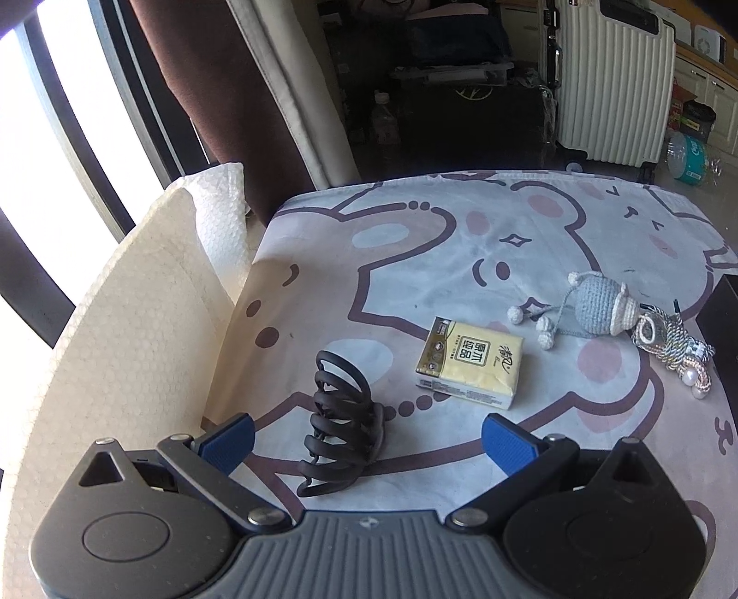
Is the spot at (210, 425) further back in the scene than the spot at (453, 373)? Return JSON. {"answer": true}
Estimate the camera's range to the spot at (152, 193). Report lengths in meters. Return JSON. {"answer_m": 0.373}
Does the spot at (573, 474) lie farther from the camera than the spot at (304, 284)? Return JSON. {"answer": false}
